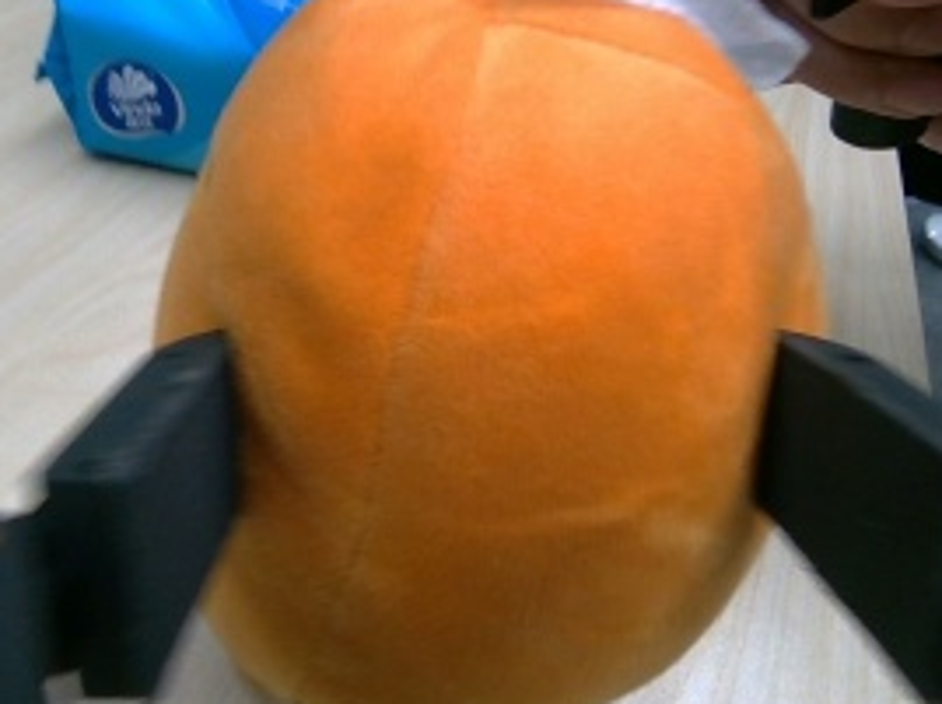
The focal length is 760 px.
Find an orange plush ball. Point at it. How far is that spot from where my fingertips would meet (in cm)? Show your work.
Where the fingertips would meet: at (498, 376), depth ≈ 11.4 cm
Orange plush ball: at (481, 341), depth ≈ 7.7 cm
Forward = object depth − fingertip depth = 7.7 − 11.4 = -3.7 cm
Right of the fingertips ≈ -0.5 cm
Down from the fingertips ≈ -0.6 cm
Distance = √(forward² + right² + down²) = √((-3.7)² + (-0.5)² + (-0.6)²) = 3.8 cm
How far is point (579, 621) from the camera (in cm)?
8.5
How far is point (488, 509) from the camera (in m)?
0.08
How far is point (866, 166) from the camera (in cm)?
35.1
